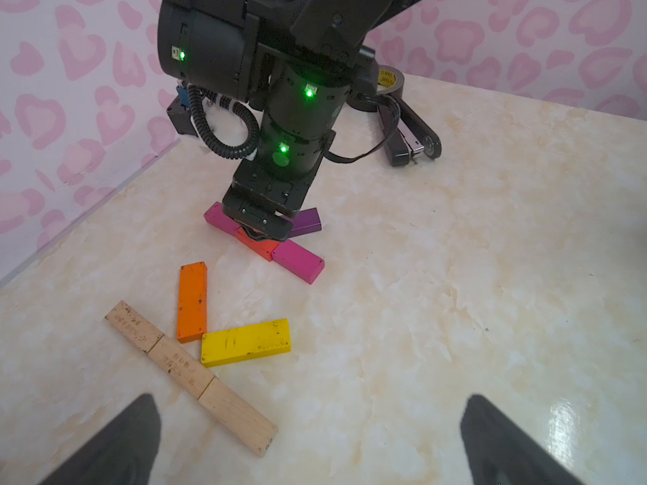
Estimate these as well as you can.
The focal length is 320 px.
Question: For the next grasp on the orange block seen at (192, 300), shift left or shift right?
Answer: Left

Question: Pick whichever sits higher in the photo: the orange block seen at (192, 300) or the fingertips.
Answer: The orange block seen at (192, 300)

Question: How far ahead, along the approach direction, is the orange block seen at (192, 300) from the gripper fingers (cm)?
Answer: 22.8 centimetres

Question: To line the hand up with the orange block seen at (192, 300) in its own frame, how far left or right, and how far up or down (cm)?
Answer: 13.3 centimetres to the left / 14.4 centimetres down

